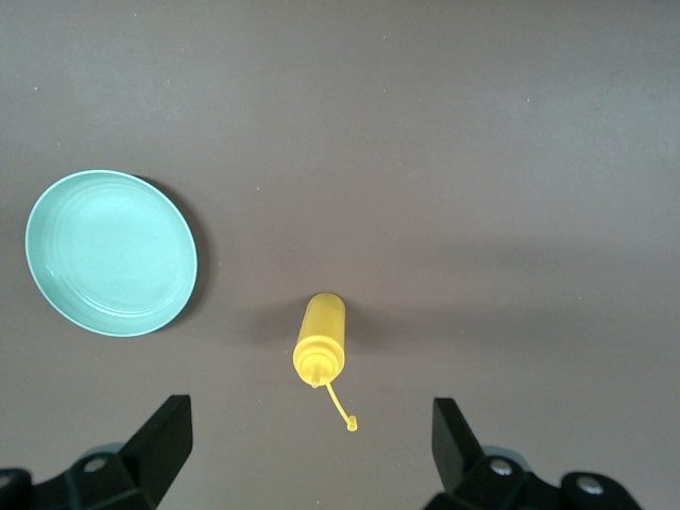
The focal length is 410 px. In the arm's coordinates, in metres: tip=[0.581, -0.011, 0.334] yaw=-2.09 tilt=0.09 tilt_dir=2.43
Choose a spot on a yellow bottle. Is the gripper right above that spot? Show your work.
Yellow bottle: pixel (320, 350)
Spot straight below the gripper: (335, 248)
Offset right in the image ≈ -0.011 m
Offset up in the image ≈ -0.065 m
Image right, in the arm's axes = (cos(yaw), sin(yaw)) = (cos(-2.09), sin(-2.09)) = (-0.496, -0.868)
Image up, in the arm's axes = (-sin(yaw), cos(yaw)) = (0.868, -0.496)
Move = offset right * image right + offset up * image up = -0.011 * (-0.496, -0.868) + (-0.065) * (0.868, -0.496) = (-0.051, 0.042) m
Goal = tip + move = (0.581, -0.011) + (-0.051, 0.042) = (0.530, 0.031) m
Distance to move = sqrt((-0.051)^2 + 0.042^2) = 0.066 m
Lined up (within 0.02 m)? 0.066 >= 0.02, so no
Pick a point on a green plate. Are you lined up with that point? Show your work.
Green plate: pixel (112, 249)
Spot straight below the gripper: (335, 248)
Offset right in the image ≈ -0.268 m
Offset up in the image ≈ 0.002 m
Image right, in the arm's axes = (cos(yaw), sin(yaw)) = (cos(-2.09), sin(-2.09)) = (-0.496, -0.868)
Image up, in the arm's axes = (-sin(yaw), cos(yaw)) = (0.868, -0.496)
Move = offset right * image right + offset up * image up = -0.268 * (-0.496, -0.868) + 0.002 * (0.868, -0.496) = (0.135, 0.232) m
Goal = tip + move = (0.581, -0.011) + (0.135, 0.232) = (0.716, 0.221) m
Distance to move = sqrt(0.135^2 + 0.232^2) = 0.268 m
Lined up (within 0.02 m)? 0.268 >= 0.02, so no
